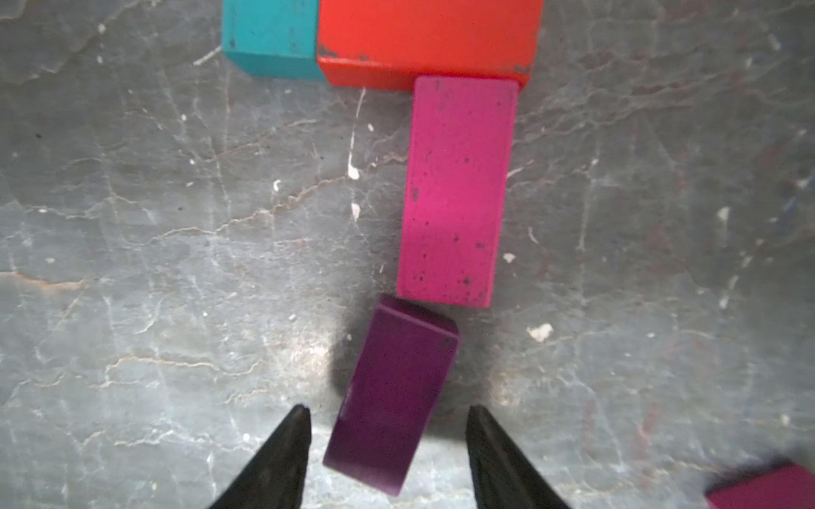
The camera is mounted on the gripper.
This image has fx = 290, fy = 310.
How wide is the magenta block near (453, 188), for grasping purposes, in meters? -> 0.028 m
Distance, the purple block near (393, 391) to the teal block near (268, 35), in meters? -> 0.107 m
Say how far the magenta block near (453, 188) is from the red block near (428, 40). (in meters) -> 0.037 m
